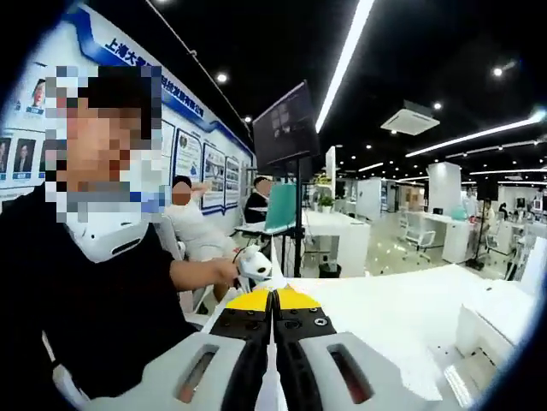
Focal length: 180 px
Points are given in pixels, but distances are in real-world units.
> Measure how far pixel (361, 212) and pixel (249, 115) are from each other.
about 3.05 m
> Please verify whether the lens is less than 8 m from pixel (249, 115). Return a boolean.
true
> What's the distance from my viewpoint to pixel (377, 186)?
about 2.19 m
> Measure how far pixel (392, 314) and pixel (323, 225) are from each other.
about 1.65 m
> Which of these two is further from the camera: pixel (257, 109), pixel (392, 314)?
pixel (257, 109)
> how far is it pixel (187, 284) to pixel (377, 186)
about 2.49 m
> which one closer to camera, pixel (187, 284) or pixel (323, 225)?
pixel (187, 284)
